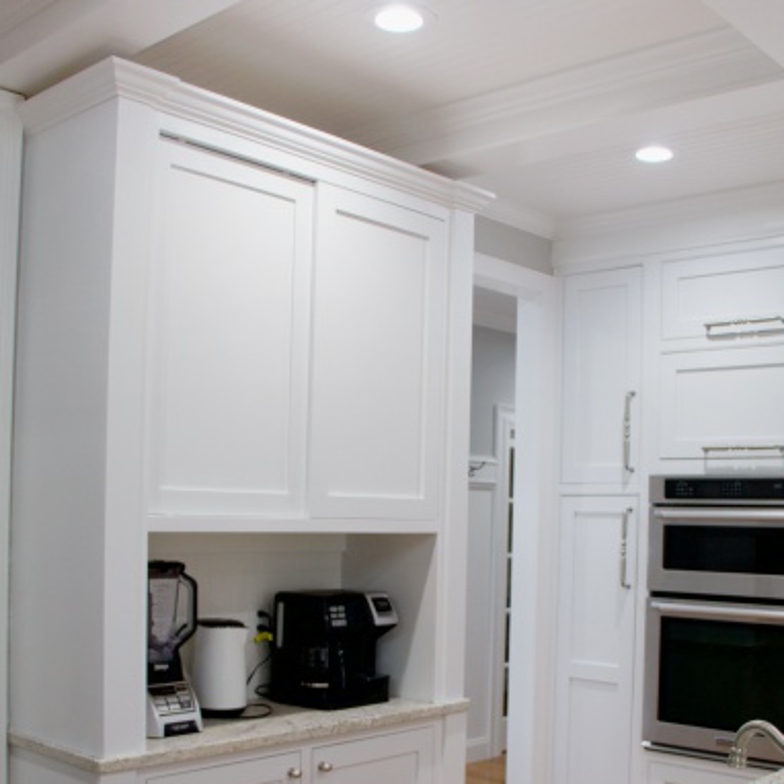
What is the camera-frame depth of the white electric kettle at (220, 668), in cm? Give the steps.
Edge pixels: (220, 619), (218, 717)
True size across the line of sight ≈ 25.8 cm
Size in pixels = √((220 - 218)² + (717 - 619)²) = 98 px
Focal length ≈ 1090 px
Distance = focal length · true size / size in pixels = 1090 · 25.8 / 98 = 287.0 cm
